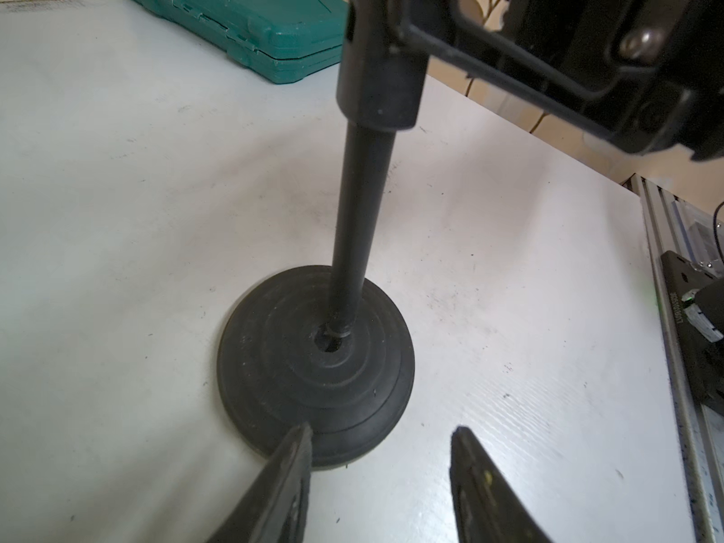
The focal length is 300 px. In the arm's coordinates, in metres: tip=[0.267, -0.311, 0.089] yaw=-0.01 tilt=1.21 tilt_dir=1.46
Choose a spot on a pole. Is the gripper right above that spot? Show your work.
Pole: pixel (357, 211)
Going straight down, the gripper lands at: (340, 486)
Offset right in the image ≈ -0.019 m (measured parallel to the ground, though from here the point appears right of the landing spot)
Offset up in the image ≈ 0.060 m
Image right, in the arm's axes = (cos(yaw), sin(yaw)) = (cos(-0.01), sin(-0.01)) = (1.000, -0.010)
Image up, in the arm's axes = (-sin(yaw), cos(yaw)) = (0.010, 1.000)
Move = offset right × image right + offset up × image up = -0.019 × (1.000, -0.010) + 0.060 × (0.010, 1.000) = (-0.018, 0.060) m
Goal = tip + move = (0.267, -0.311) + (-0.018, 0.060) = (0.249, -0.251) m
Length of the move = √((-0.018)² + 0.060²) = 0.063 m
Lined up (within 0.02 m)? 0.063 ≥ 0.02, so no
